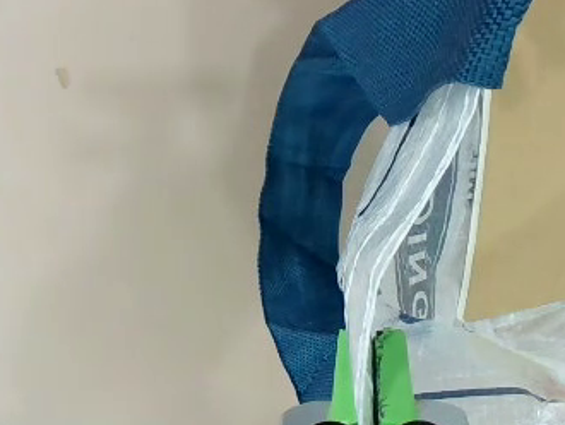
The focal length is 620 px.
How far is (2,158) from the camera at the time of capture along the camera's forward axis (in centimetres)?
36.7

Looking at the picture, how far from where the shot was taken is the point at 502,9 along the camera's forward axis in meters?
0.108

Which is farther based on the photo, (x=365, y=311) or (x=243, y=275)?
(x=243, y=275)

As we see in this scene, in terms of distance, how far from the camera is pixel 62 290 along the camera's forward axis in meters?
0.380

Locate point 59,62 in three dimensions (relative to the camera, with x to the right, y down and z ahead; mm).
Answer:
(-140, -90, 358)

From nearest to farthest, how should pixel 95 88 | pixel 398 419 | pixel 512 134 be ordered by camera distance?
1. pixel 398 419
2. pixel 512 134
3. pixel 95 88

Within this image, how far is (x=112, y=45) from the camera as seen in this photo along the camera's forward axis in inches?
14.05

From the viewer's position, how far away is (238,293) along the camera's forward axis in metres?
0.382

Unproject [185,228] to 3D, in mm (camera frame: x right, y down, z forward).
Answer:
(-60, 10, 375)

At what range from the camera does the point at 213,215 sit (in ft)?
1.228

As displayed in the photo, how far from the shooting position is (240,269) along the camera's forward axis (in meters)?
0.379

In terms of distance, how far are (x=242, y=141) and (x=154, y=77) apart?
0.214 ft

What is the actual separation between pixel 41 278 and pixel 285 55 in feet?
0.678

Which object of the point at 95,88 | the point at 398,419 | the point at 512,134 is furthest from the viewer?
the point at 95,88

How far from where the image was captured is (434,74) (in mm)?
125

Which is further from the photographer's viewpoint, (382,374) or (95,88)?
(95,88)

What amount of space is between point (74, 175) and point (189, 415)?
17.0 centimetres

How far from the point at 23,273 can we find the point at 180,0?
0.196 m

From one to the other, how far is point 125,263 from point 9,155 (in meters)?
0.101

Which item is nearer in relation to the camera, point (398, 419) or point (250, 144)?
point (398, 419)

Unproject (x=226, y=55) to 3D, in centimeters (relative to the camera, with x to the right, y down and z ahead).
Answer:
(-3.5, -9.2, 35.9)

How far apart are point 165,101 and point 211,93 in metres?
0.028

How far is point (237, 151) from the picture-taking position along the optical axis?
368 millimetres
